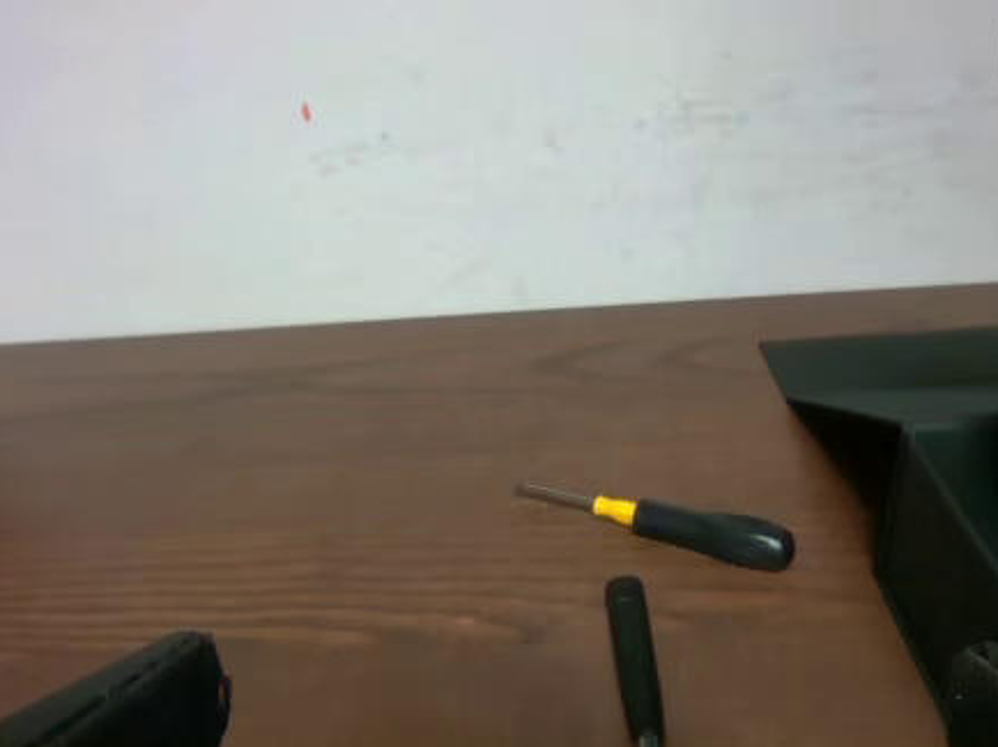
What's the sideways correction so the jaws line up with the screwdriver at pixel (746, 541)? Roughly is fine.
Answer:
Just about 7 cm right.
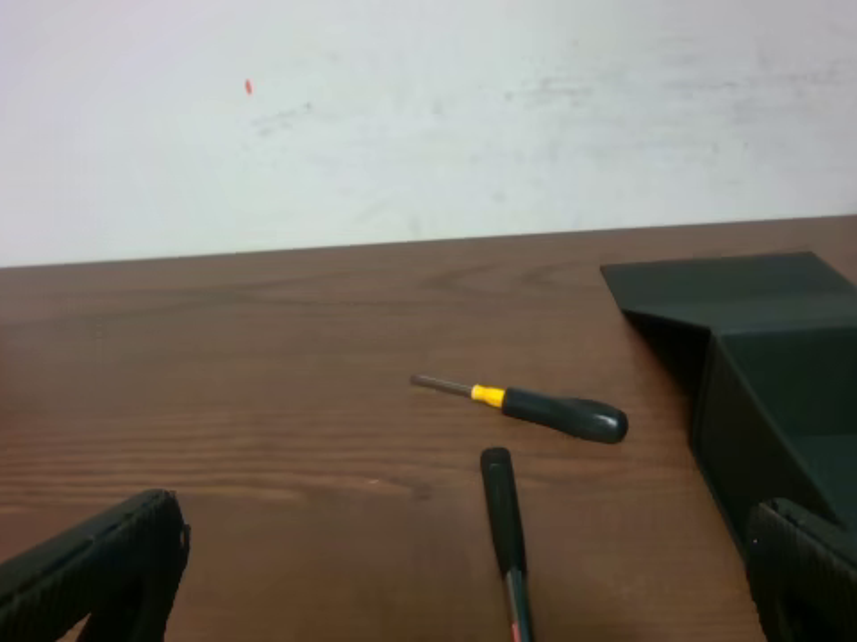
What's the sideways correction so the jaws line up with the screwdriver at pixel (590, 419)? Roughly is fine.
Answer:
Just about 7 cm right.
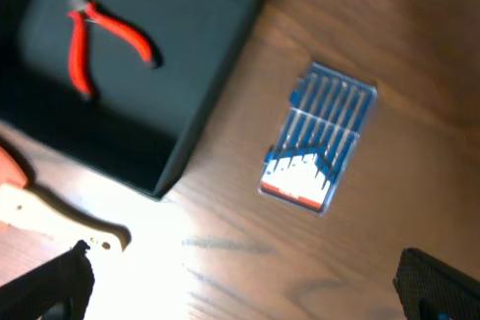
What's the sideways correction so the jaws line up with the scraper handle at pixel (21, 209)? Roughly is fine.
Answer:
Just about 22 cm left.
